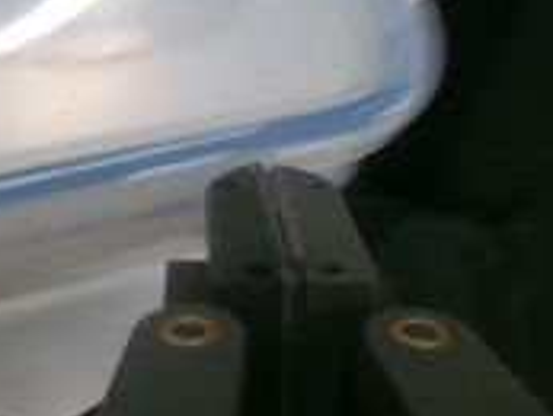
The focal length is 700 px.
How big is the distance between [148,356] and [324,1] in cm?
15.7

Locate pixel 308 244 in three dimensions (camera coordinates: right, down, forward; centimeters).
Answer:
(0.4, 0.5, 9.6)

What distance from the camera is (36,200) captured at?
156 mm

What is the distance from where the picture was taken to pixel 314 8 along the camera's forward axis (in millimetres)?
206

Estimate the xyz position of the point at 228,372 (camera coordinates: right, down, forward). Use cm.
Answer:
(-0.5, 1.7, 7.1)

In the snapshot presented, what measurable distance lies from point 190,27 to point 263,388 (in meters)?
0.132

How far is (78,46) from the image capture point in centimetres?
18.5

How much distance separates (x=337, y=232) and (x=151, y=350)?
1.42 inches

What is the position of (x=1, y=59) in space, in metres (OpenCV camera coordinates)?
(-0.072, -0.039, 0.178)

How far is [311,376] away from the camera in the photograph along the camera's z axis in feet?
0.287

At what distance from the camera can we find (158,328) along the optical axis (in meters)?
0.078

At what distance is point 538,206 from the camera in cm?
33.8

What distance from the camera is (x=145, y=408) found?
2.52 inches

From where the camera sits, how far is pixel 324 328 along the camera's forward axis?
0.087 meters

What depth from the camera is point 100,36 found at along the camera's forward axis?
18.8cm
